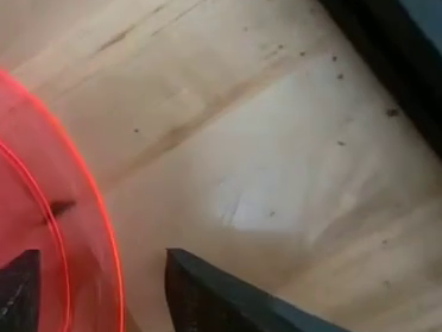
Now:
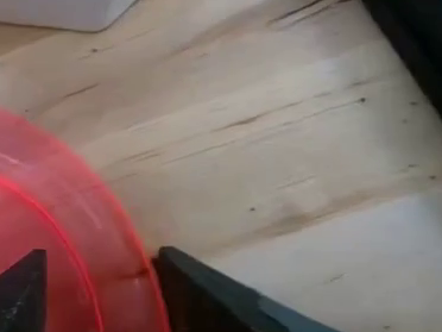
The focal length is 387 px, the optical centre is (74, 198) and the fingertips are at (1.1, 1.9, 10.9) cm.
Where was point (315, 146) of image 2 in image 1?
[186, 50]
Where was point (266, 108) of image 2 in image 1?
[134, 20]
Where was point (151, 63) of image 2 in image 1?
out of view
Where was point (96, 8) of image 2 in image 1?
out of view
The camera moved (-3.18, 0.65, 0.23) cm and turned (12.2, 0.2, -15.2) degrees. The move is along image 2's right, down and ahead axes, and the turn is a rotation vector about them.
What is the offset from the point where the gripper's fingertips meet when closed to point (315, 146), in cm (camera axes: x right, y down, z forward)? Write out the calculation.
Match in image 1: (186, 50)
Lens distortion: small
Corrected for the turn = (186, 50) rotated by (-12.2, -0.2, 15.2) degrees = (202, 170)
Parallax in x = 202 - 315 = -113 px
Pixels from centre = 202 - 74 = 128 px
Depth = (focal length × move right - pixels from centre × move ahead) / parallax = (387 × (-3.18) - 128 × 0.23) / (-113) = (-1230.66 - 29.44) / (-113) = -1260.1 / (-113) = 11.2 cm
Right of the camera = (x - centre x) × depth / focal length = (315 - 74) × 11.2 / 387 = 7.0 cm
Down from the camera = (y - centre y) × depth / focal length = (146 - 198) × 11.2 / 387 = -1.5 cm
Offset = (right, down, depth) - fingertips = (7.0, -1.5, 11.2) - (1.1, 1.9, 10.9) = (5.9, -3.4, 0.3) cm
Would the fingertips close on that exact spot? no
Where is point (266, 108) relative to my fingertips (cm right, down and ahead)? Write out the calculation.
Match in image 1: (134, 20)
Lens distortion: small
Corrected for the turn = (134, 20) rotated by (-12.2, -0.2, 15.2) degrees = (160, 131)
Parallax in x = 160 - 266 = -106 px
Pixels from centre = 160 - 74 = 86 px
Depth = (focal length × move right - pixels from centre × move ahead) / parallax = (387 × (-3.18) - 86 × 0.23) / (-106) = (-1230.66 - 19.78) / (-106) = -1250.44 / (-106) = 11.8 cm
Right of the camera = (x - centre x) × depth / focal length = (266 - 74) × 11.8 / 387 = 5.9 cm
Down from the camera = (y - centre y) × depth / focal length = (108 - 198) × 11.8 / 387 = -2.7 cm
Offset = (right, down, depth) - fingertips = (5.9, -2.7, 11.8) - (1.1, 1.9, 10.9) = (4.8, -4.6, 0.9) cm
Would the fingertips close on that exact spot? no
